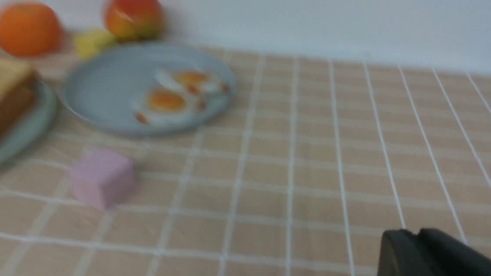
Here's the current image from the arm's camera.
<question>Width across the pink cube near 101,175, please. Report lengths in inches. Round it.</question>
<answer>Around 2 in.</answer>
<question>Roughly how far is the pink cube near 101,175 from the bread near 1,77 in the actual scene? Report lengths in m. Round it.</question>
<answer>Around 0.17 m.</answer>
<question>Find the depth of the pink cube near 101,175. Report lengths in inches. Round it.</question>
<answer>Around 12 in.</answer>
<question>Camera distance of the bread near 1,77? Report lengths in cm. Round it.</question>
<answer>Around 37 cm.</answer>
